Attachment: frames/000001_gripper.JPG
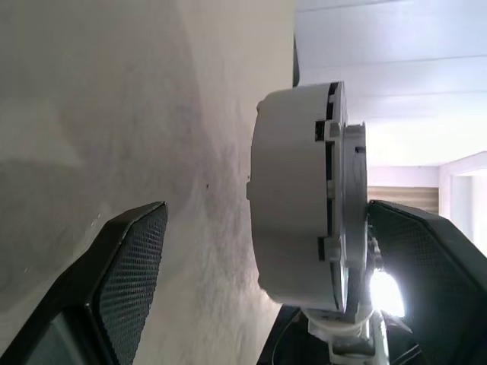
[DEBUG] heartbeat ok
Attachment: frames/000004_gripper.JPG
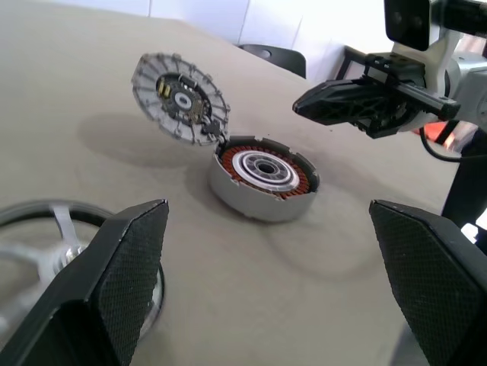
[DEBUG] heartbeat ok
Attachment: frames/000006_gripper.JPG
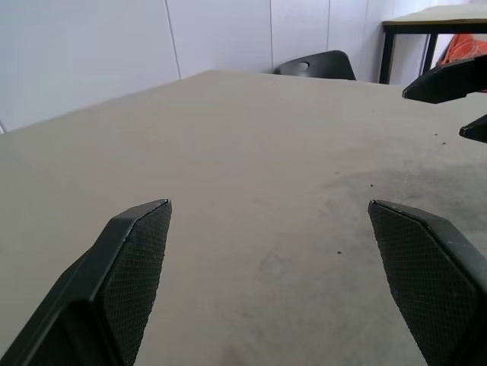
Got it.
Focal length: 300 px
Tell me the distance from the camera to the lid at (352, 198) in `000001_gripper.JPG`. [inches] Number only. 4.0
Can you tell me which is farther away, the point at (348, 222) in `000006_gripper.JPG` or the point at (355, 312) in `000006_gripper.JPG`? point at (348, 222) in `000006_gripper.JPG`
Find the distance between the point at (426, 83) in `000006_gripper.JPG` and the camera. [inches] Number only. 9.1
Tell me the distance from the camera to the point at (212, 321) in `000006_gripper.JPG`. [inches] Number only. 6.7
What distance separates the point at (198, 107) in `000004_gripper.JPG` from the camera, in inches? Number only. 10.3
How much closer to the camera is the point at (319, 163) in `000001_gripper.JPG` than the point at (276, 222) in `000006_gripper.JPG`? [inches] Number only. 5.7
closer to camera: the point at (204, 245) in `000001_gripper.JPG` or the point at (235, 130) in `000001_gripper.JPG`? point at (204, 245) in `000001_gripper.JPG`
